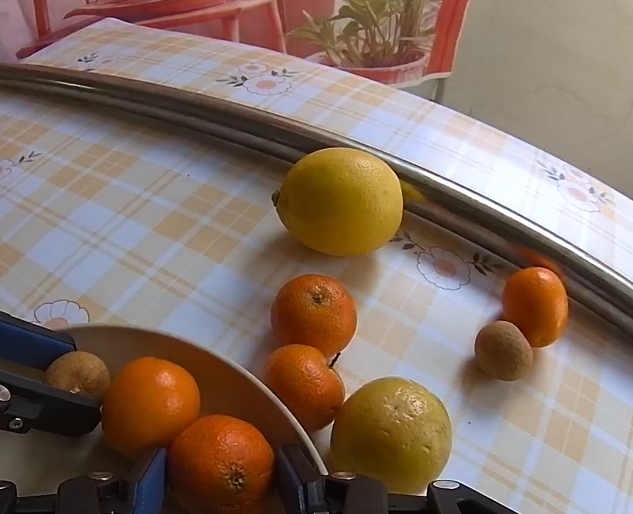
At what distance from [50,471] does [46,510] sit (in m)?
0.112

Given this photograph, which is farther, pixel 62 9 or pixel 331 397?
pixel 62 9

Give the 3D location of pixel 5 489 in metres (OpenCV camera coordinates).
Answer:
(-0.059, 0.044, 0.068)

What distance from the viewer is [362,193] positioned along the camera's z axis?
224 millimetres

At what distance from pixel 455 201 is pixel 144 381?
0.631 ft

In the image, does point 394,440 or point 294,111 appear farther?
point 294,111

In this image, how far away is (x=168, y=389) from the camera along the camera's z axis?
0.160 metres

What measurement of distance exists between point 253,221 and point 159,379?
128 mm

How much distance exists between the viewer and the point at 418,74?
107.0 centimetres

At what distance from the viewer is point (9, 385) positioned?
121 mm

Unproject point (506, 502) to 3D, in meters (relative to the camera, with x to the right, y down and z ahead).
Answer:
(0.088, 0.099, 0.172)

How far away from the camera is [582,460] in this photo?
18.6cm

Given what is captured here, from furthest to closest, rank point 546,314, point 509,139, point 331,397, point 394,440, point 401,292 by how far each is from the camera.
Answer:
point 509,139 > point 401,292 > point 546,314 > point 331,397 > point 394,440

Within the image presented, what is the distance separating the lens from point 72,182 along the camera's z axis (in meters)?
0.289

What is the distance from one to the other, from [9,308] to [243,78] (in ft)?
0.923

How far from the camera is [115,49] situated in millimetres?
454

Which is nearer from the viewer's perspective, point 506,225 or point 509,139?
point 506,225

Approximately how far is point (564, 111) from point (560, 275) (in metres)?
1.169

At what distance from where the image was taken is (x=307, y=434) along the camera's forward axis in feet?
0.521

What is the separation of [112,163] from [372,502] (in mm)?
292

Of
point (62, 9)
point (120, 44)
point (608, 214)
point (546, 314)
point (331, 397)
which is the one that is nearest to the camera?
point (331, 397)

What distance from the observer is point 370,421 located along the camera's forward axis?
0.154 metres

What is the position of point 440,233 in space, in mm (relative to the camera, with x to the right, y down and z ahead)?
(75, -16, 277)
